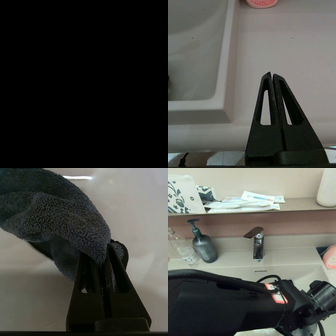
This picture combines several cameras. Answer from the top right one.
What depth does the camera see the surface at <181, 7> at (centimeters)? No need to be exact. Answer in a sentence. The surface at <181, 7> lies at roughly 40 cm from the camera.
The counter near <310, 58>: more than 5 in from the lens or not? yes
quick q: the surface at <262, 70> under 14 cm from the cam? no
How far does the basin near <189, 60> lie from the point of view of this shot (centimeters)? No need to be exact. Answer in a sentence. The distance between the lens and the basin near <189, 60> is 38 cm.
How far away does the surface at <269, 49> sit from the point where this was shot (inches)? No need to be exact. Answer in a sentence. The surface at <269, 49> is at a depth of 13 in.
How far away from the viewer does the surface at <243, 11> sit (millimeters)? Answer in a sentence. Relative to the camera, the surface at <243, 11> sits at a depth of 413 mm.
